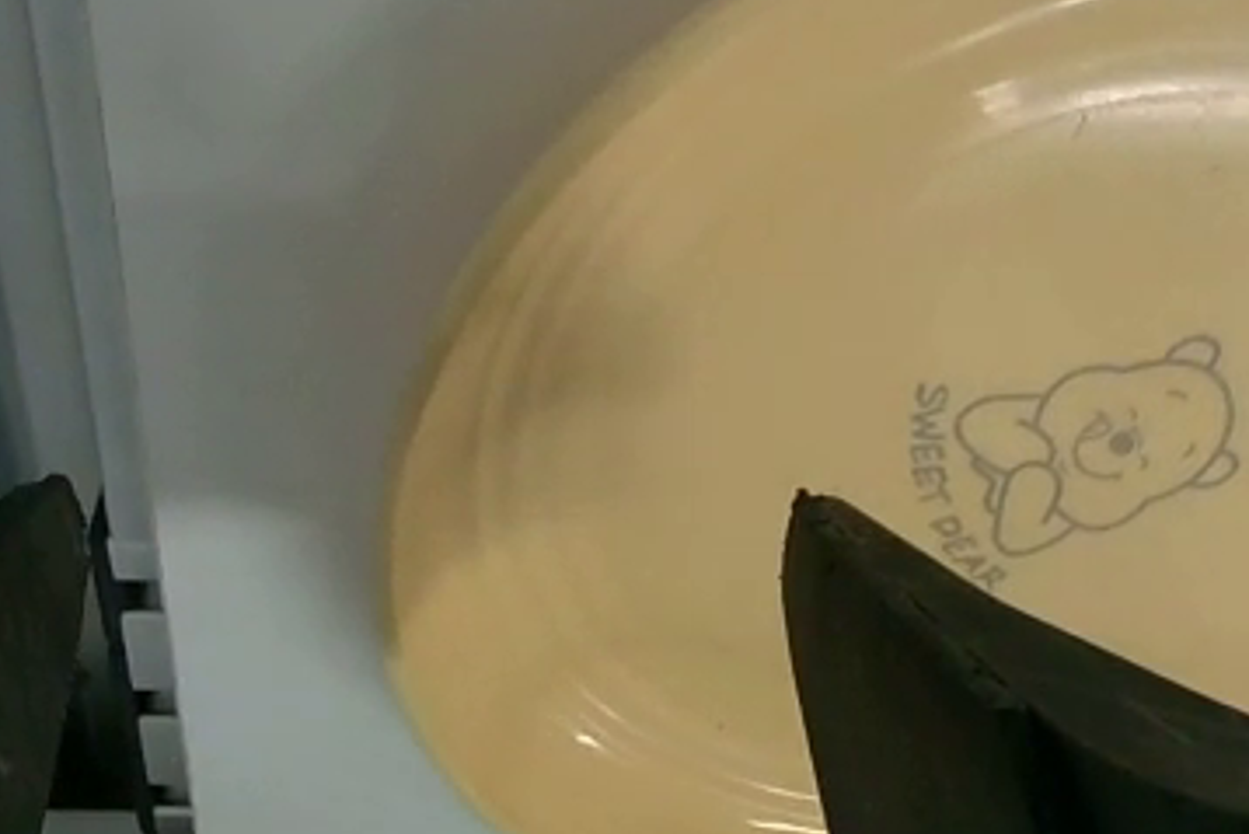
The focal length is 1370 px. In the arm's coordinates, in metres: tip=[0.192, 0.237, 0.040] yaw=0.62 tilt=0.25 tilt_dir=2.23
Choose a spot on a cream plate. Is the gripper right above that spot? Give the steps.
Cream plate: at (1118, 218)
Spot straight below the gripper: (452, 425)
Error right in the picture ≈ 0.082 m
Error up in the picture ≈ 0.019 m
Picture right, in the arm's axes = (cos(yaw), sin(yaw)) = (cos(0.62), sin(0.62)) = (0.814, 0.581)
Picture up, in the arm's axes = (-sin(yaw), cos(yaw)) = (-0.581, 0.814)
Move = error right * picture right + error up * picture up = 0.082 * (0.814, 0.581) + 0.019 * (-0.581, 0.814) = (0.056, 0.063) m
New position = tip + move = (0.192, 0.237) + (0.056, 0.063) = (0.248, 0.300) m
Length of the move = sqrt(0.056^2 + 0.063^2) = 0.084 m
Lined up (within 0.02 m)? 0.084 >= 0.02, so no
